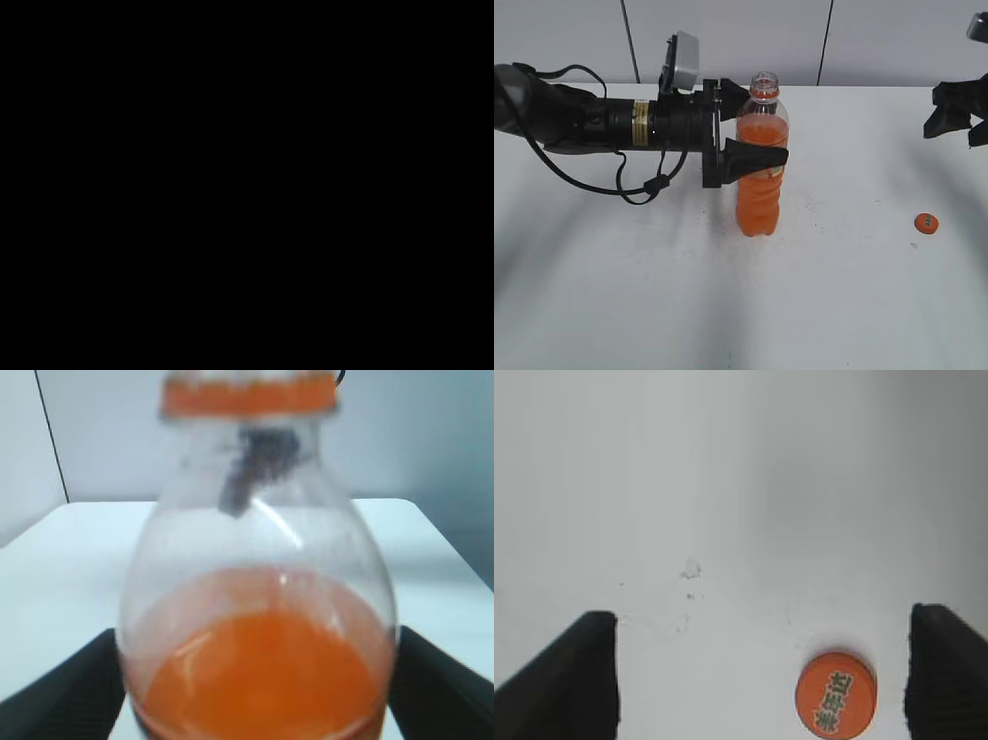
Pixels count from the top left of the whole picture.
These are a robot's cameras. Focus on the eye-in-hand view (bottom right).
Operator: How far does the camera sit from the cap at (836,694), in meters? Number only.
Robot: 0.222
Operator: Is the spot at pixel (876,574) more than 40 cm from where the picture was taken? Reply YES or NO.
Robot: NO
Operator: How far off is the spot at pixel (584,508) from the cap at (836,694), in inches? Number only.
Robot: 4.7
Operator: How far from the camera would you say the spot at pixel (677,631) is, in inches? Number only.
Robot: 9.6
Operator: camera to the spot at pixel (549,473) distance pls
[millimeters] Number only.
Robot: 252
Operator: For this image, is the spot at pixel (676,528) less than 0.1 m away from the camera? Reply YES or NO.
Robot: NO
